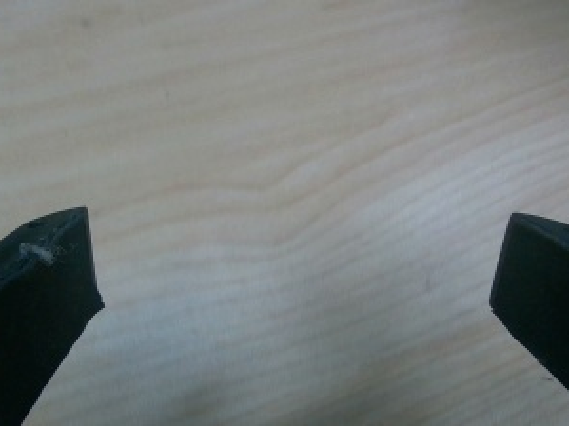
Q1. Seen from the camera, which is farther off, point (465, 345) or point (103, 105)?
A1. Point (103, 105) is more distant.

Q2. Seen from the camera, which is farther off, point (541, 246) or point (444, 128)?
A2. Point (444, 128) is more distant.

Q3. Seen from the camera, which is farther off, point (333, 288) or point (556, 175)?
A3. Point (556, 175) is more distant.

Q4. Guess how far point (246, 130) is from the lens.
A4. Roughly 17.9 centimetres from the viewpoint.

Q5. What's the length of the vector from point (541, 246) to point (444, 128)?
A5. About 10.9 centimetres, straight-line.

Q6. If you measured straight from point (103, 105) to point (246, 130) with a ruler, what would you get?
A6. My estimate is 7.3 centimetres.

